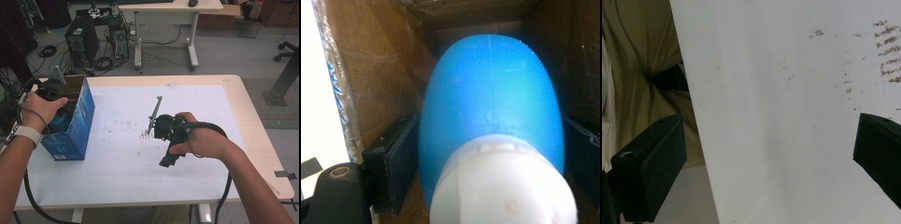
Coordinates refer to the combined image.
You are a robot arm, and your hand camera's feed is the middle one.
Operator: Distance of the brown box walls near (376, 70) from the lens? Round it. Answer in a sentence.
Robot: The z-distance from the camera to the brown box walls near (376, 70) is 9 centimetres.
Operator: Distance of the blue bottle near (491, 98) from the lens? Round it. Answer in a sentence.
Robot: The z-distance from the camera to the blue bottle near (491, 98) is 7 centimetres.
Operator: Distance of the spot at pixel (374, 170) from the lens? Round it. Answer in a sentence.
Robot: The z-distance from the camera to the spot at pixel (374, 170) is 7 centimetres.
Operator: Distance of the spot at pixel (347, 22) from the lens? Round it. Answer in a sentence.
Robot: The z-distance from the camera to the spot at pixel (347, 22) is 7 centimetres.
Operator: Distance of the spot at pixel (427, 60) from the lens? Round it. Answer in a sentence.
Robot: The z-distance from the camera to the spot at pixel (427, 60) is 17 centimetres.
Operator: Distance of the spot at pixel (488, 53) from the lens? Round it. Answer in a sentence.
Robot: The z-distance from the camera to the spot at pixel (488, 53) is 7 centimetres.
